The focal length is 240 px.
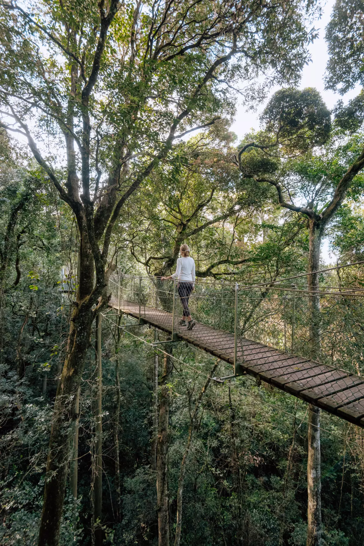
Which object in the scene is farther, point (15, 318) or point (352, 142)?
point (15, 318)

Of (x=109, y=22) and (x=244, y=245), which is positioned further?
(x=244, y=245)

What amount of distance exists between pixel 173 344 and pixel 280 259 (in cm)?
290

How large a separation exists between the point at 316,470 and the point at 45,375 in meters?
7.73

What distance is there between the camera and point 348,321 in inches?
85.0

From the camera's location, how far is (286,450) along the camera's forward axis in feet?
20.7

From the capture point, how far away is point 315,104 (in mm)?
4629

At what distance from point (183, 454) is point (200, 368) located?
201 cm

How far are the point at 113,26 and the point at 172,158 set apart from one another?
2.40 m

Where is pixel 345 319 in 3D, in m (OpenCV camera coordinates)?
(1.52, 0.43, 2.23)

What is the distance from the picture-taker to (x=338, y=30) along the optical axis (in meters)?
3.87

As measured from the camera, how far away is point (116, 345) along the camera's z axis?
25.6 ft

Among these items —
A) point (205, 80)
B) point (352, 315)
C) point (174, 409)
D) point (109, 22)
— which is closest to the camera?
point (352, 315)

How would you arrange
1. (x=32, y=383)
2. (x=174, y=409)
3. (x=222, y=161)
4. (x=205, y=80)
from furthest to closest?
1. (x=32, y=383)
2. (x=174, y=409)
3. (x=222, y=161)
4. (x=205, y=80)

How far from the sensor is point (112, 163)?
328cm

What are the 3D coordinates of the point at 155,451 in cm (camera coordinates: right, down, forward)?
(-79, 531, 715)

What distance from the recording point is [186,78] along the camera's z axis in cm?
302

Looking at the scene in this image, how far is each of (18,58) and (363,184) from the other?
5.38m

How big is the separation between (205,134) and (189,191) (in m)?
1.44

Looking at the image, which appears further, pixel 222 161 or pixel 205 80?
pixel 222 161

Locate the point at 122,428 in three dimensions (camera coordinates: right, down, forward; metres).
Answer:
(-1.88, 4.90, 7.59)

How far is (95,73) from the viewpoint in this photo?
301 cm

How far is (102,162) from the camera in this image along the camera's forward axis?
3234 millimetres
